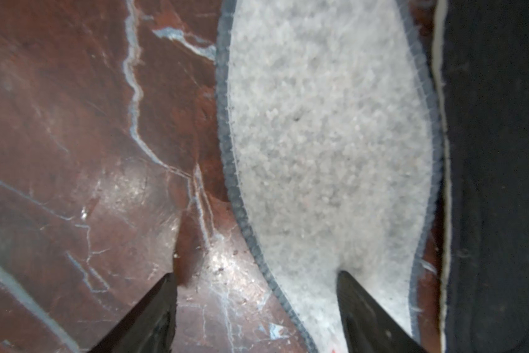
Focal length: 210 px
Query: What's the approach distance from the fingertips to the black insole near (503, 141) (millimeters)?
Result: Approx. 11 mm.
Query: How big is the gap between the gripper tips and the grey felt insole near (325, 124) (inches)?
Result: Approx. 2.8 in.
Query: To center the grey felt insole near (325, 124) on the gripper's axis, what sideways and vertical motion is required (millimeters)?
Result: Right 24 mm and up 66 mm.
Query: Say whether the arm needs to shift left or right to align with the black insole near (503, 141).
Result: Right.
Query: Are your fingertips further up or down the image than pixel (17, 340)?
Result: Up.
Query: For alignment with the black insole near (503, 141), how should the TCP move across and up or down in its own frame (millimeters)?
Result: Right 91 mm and up 60 mm.
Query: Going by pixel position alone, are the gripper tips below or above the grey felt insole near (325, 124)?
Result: Below.
